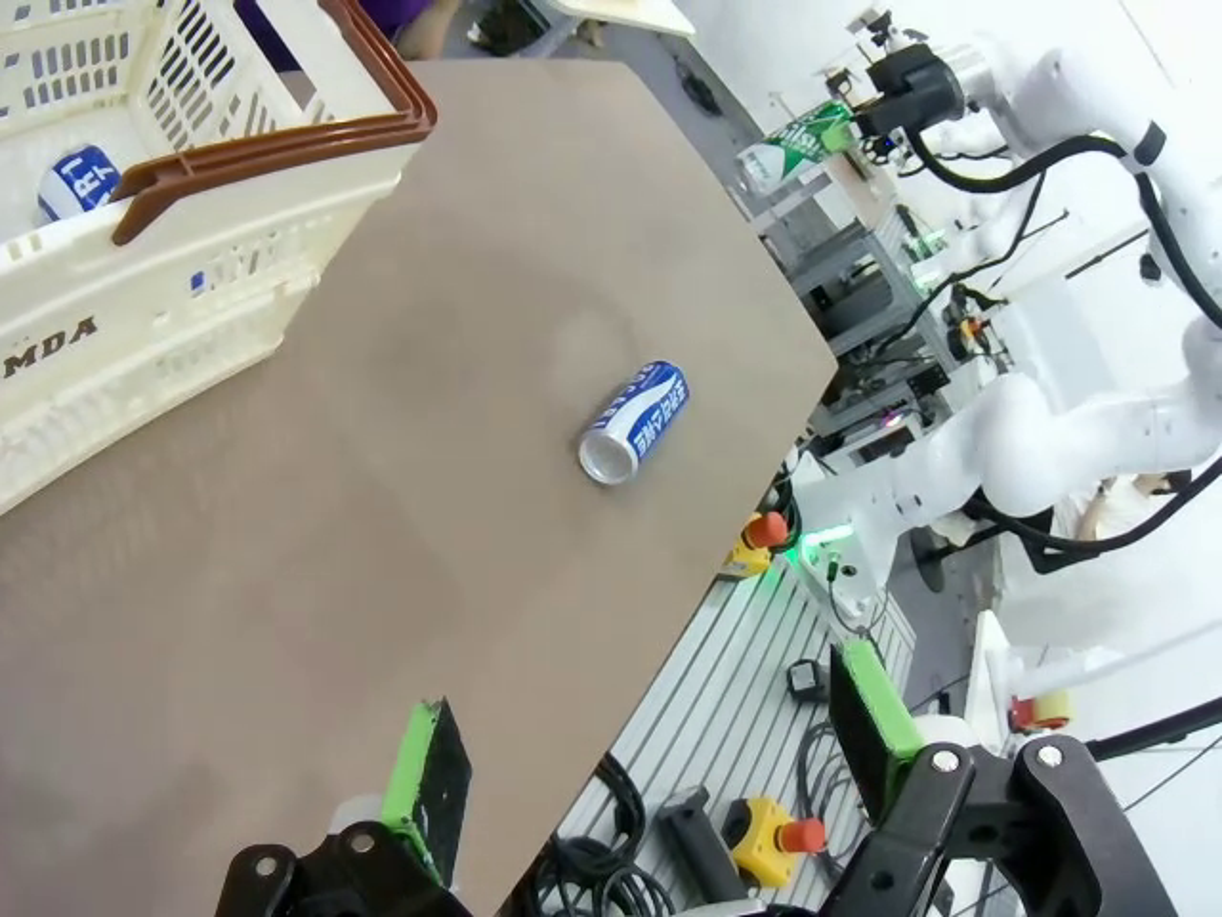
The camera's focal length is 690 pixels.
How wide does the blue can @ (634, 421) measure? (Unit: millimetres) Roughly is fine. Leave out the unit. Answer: 46
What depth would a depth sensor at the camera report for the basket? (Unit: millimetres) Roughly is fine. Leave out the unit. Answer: 210
